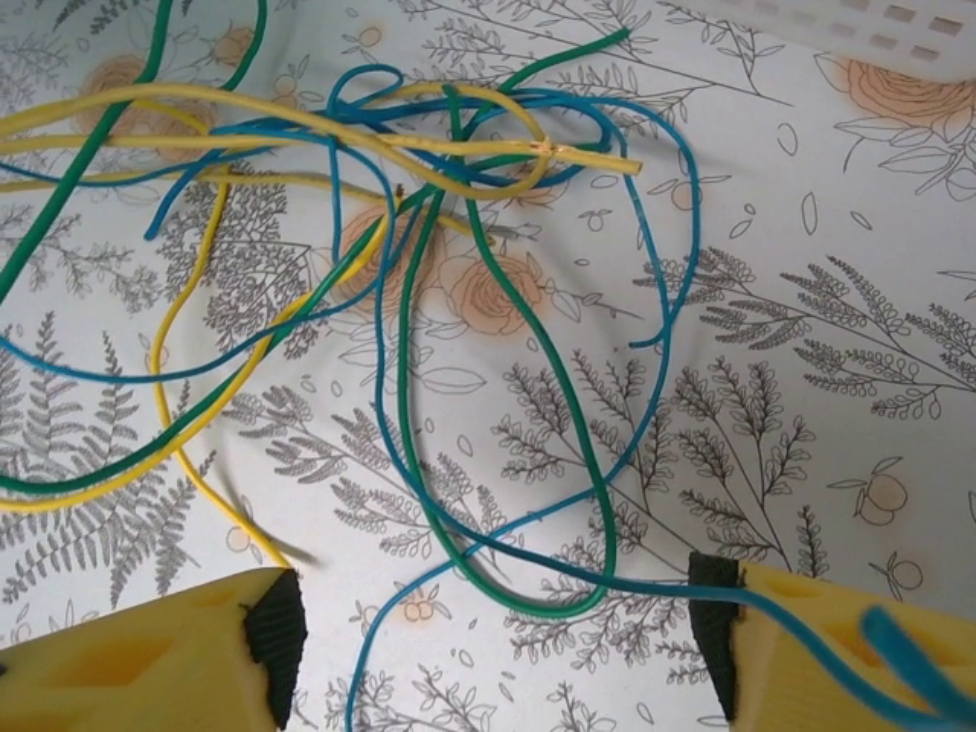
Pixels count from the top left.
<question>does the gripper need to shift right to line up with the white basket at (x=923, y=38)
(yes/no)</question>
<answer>yes</answer>
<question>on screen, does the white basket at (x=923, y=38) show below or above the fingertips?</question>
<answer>above</answer>
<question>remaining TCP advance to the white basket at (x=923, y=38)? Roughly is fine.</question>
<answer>10 cm</answer>
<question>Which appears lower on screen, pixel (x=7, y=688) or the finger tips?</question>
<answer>pixel (x=7, y=688)</answer>
